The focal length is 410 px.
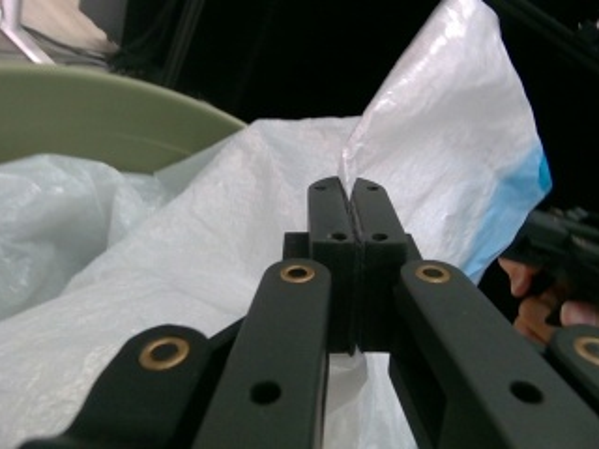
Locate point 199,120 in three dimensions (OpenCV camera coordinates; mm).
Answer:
(-58, -61, 240)

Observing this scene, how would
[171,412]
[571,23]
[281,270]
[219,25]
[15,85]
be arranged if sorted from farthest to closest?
1. [219,25]
2. [571,23]
3. [15,85]
4. [281,270]
5. [171,412]

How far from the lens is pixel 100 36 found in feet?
6.796

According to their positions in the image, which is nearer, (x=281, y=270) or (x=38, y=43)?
(x=281, y=270)

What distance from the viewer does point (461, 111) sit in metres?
0.145

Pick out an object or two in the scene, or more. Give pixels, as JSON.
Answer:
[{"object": "white bag", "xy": [201, 253]}]

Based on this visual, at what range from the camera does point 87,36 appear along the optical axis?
2011mm

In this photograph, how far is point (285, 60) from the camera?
4.716 feet

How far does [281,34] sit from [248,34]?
157 millimetres

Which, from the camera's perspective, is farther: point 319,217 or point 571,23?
point 571,23

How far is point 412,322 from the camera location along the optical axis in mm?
69

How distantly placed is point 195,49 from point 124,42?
0.433 meters

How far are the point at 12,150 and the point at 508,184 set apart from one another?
22.1 centimetres

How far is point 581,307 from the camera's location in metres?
0.193

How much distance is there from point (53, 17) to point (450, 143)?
7.946 feet

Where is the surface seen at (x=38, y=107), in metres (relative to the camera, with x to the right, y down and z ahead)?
(-0.122, -0.055, 0.194)

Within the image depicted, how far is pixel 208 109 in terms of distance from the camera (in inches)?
9.43

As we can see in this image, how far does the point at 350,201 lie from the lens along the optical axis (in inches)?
4.34
